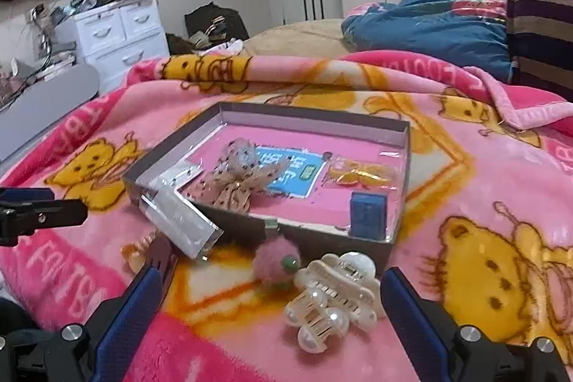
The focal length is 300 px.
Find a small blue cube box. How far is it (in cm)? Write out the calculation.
Location: (366, 216)
Edges: (349, 215), (386, 217)
Apparent span = sqrt((386 - 349)^2 + (217 - 215)^2) = 37 px
Actual span ≈ 3.2 cm
Distance = focal length * actual span / apparent span = 300 * 3.2 / 37 = 25.9 cm
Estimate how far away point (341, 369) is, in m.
0.178
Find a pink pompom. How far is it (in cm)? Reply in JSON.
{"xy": [273, 257], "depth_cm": 22.8}
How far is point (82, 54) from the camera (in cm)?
112.5
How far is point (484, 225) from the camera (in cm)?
25.5
